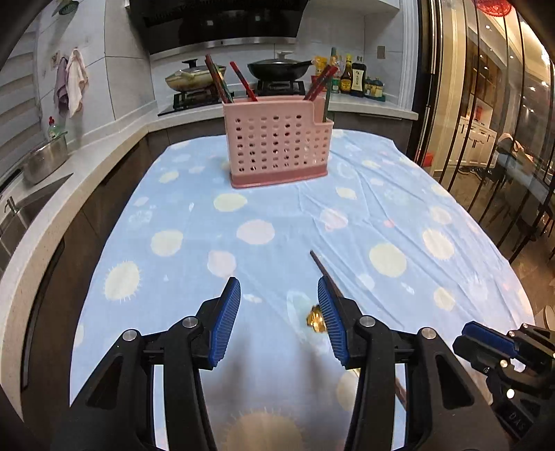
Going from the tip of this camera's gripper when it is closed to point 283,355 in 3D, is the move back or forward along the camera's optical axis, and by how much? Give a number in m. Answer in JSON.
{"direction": "forward", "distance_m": 0.032}

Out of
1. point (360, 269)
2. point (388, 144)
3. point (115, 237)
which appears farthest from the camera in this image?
point (388, 144)

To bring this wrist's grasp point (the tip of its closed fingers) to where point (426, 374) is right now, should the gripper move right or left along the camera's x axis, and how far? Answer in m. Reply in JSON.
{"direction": "right", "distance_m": 0.047}

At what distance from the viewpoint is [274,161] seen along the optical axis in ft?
1.136

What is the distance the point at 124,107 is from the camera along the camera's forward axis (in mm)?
666

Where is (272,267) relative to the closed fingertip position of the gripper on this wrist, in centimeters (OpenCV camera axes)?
(-0.6, 1.3, 10.5)

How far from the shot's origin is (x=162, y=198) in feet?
1.120

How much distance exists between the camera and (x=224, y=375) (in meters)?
0.146

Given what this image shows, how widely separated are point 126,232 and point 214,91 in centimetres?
94.8

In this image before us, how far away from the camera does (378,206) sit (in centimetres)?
32.1

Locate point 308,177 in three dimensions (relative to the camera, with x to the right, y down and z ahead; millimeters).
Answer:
(57, -89, 386)

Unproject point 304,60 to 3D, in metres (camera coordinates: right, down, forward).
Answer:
(0.175, -1.078, 1.087)

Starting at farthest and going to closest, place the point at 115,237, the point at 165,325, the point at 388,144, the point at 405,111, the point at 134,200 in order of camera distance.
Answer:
1. the point at 405,111
2. the point at 388,144
3. the point at 134,200
4. the point at 115,237
5. the point at 165,325

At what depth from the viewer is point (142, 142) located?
2.124 feet

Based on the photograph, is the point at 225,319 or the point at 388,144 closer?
the point at 225,319

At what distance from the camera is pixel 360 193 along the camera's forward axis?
13.82 inches

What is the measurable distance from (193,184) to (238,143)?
126 millimetres

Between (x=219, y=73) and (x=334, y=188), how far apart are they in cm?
28.3

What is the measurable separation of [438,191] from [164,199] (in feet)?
1.842

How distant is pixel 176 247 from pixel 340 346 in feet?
0.799

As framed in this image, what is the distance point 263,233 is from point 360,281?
0.136 m

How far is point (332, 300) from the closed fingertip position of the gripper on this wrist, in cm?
4.4

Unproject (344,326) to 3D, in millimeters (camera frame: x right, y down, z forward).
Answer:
(26, 40, 74)

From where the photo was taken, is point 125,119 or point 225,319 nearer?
point 225,319

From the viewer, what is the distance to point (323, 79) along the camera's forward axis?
0.870 ft

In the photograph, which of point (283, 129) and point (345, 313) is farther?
point (283, 129)

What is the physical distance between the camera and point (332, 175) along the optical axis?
398 millimetres
